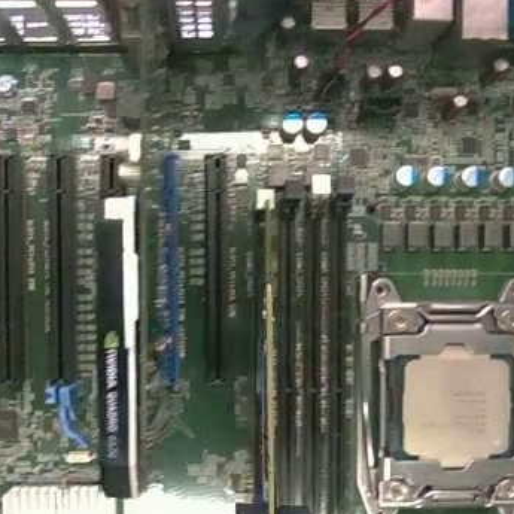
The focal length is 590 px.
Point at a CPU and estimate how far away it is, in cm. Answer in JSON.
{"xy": [452, 407], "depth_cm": 23.5}
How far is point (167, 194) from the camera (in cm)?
22.9
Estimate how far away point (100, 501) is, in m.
0.229
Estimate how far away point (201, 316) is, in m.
0.238
